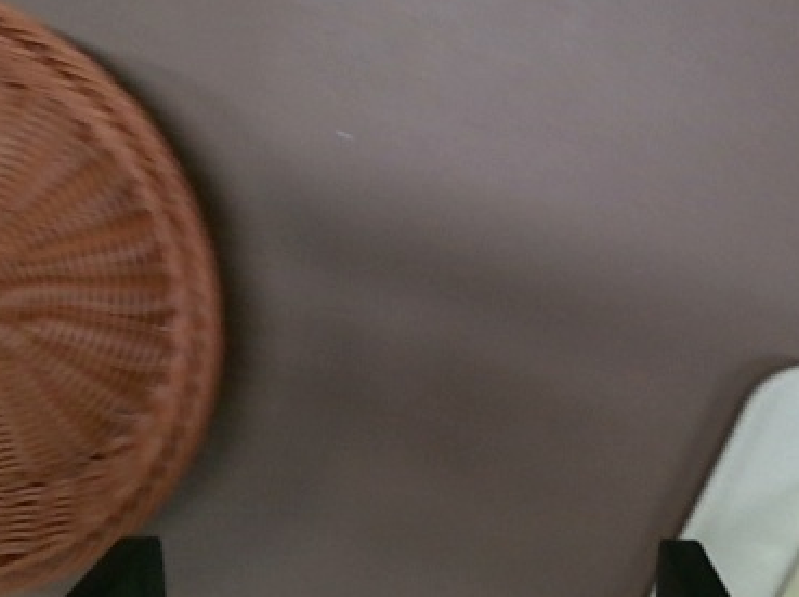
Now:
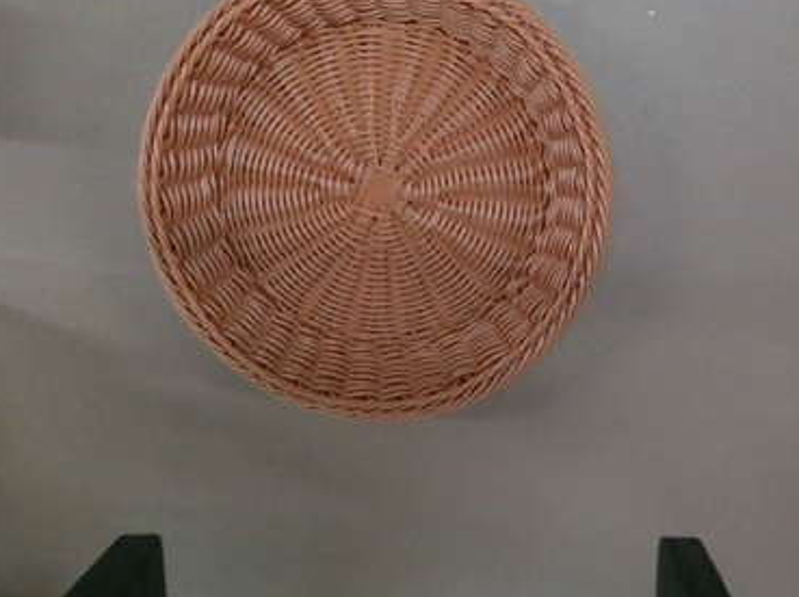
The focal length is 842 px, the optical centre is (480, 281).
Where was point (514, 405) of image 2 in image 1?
hidden
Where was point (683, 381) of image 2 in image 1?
out of view
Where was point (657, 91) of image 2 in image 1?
[339, 236]
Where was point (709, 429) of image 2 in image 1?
out of view
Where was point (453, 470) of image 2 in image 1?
out of view
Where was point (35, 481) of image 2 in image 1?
out of view
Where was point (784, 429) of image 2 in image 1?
out of view
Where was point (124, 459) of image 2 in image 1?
out of view
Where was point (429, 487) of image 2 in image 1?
out of view
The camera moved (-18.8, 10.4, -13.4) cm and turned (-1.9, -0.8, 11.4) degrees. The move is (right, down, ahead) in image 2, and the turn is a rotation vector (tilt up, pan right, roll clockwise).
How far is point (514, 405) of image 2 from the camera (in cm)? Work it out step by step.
Match in image 1: hidden, so can't triangulate
Depth by eye ≈ 61.1 cm
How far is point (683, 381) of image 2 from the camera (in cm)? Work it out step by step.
Match in image 1: out of view, so can't triangulate
Depth by eye ≈ 60.9 cm
